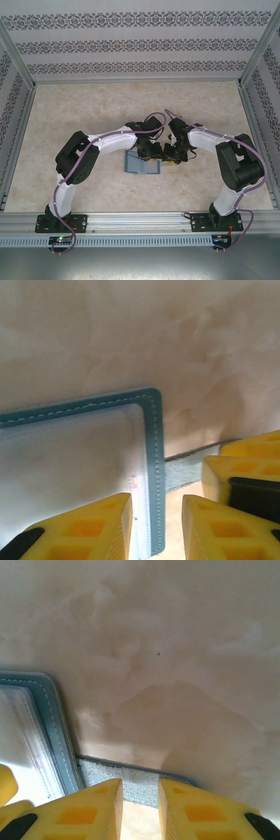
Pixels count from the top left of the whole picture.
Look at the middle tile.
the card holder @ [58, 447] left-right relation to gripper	left
